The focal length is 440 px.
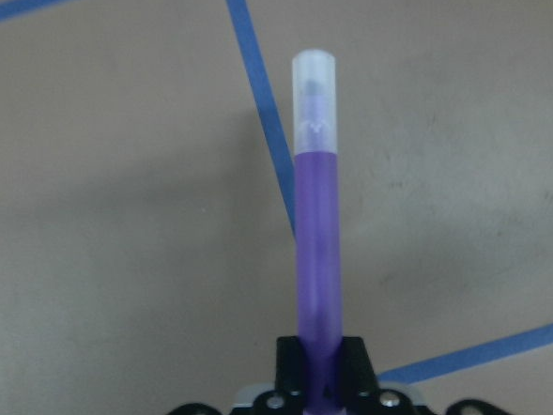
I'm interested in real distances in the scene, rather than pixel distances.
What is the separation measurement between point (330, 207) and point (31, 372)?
18.6 centimetres

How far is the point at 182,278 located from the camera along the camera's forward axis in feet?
0.745

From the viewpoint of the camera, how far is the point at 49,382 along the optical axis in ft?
0.747

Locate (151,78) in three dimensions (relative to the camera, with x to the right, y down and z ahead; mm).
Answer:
(-66, -68, 231)

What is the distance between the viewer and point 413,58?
227 millimetres

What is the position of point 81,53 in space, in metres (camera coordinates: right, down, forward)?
(-0.103, -0.081, 0.232)

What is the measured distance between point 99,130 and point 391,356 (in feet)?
0.630

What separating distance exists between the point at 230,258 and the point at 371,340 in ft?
0.274

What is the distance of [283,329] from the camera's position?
0.224 m

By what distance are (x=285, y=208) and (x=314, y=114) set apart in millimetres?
79

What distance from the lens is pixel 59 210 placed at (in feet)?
0.755

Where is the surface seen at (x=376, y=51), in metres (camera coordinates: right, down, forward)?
(0.053, -0.082, 0.228)

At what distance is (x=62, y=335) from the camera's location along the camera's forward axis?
228mm

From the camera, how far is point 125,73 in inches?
9.11

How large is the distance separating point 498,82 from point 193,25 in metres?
0.162

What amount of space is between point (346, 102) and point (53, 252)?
172mm

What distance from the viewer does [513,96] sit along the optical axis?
0.738ft

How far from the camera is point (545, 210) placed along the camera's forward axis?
0.729ft
